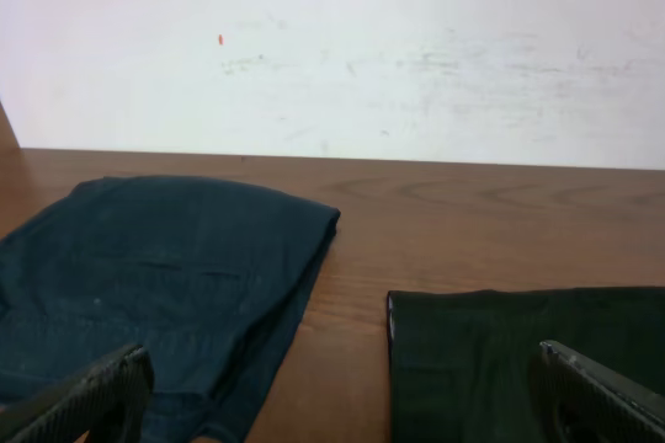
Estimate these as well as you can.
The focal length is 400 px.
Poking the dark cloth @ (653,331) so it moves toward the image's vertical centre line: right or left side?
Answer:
right
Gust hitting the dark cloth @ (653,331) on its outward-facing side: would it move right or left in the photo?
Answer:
left
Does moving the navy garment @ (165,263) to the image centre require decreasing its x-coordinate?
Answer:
no
